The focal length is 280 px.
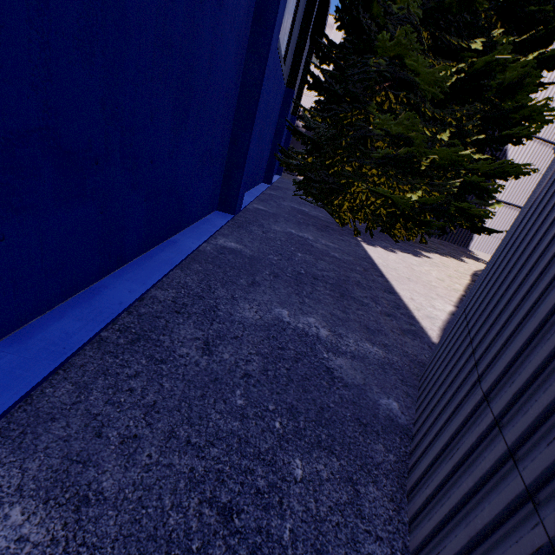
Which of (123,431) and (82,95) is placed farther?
(82,95)

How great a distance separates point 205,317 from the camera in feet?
10.3

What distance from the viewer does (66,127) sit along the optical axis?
215 centimetres

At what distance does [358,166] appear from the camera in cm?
952

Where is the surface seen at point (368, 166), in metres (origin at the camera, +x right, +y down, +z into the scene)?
(3.08, -3.76, 9.43)

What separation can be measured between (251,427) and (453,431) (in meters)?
1.35

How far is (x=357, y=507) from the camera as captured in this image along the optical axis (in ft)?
5.85

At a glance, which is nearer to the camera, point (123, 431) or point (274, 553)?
point (274, 553)

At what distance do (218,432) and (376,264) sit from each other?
20.6 feet

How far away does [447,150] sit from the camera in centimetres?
804

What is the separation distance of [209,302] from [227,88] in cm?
467

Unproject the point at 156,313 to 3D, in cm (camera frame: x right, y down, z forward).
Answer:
(-130, 39, 299)

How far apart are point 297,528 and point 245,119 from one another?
735 cm

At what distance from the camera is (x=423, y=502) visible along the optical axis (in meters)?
1.71

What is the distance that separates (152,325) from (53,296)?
0.88 metres

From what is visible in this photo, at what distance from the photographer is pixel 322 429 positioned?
2240 millimetres

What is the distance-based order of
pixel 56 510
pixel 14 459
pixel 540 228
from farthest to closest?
1. pixel 540 228
2. pixel 14 459
3. pixel 56 510

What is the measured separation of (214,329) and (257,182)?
495 inches

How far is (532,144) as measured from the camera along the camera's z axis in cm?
1360

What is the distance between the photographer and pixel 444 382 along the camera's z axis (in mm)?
2303

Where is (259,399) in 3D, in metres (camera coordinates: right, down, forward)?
(-0.15, 1.03, 2.34)

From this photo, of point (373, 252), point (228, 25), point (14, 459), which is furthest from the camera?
point (373, 252)

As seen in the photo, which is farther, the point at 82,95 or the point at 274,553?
the point at 82,95
